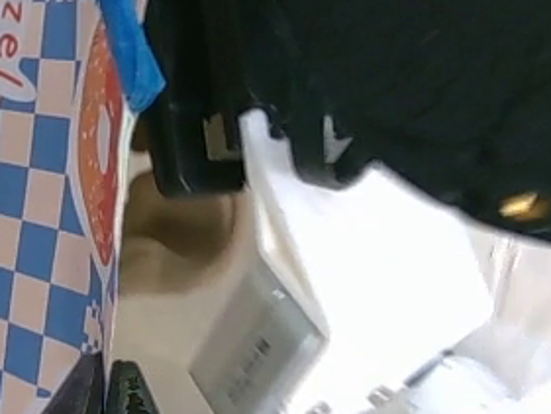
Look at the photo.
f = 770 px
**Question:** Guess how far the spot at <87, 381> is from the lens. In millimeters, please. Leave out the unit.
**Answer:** 120

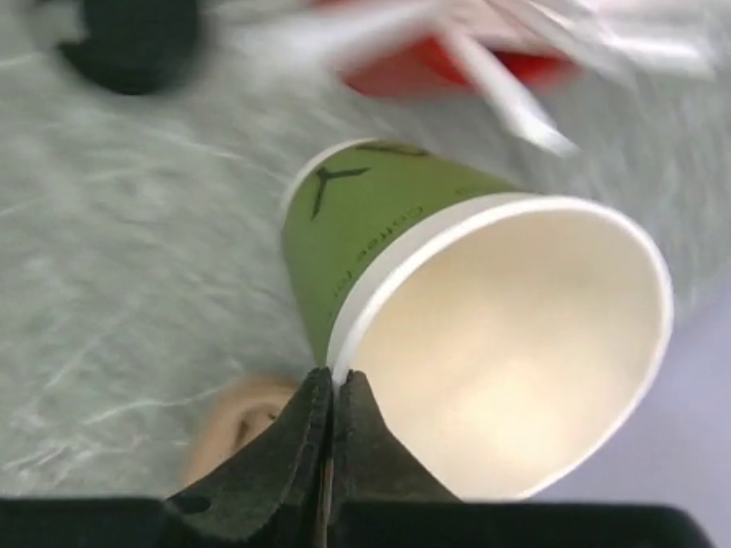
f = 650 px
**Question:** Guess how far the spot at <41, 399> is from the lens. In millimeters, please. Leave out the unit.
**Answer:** 400

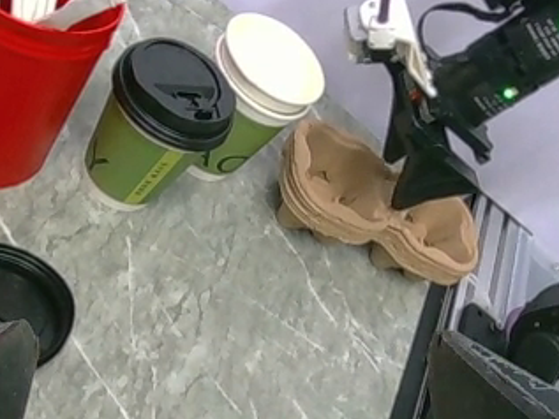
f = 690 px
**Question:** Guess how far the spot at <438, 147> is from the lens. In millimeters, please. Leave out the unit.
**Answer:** 538

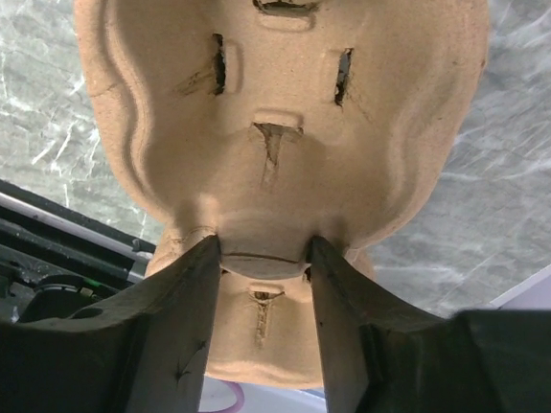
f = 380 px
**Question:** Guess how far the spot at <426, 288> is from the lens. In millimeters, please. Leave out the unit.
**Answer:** 245

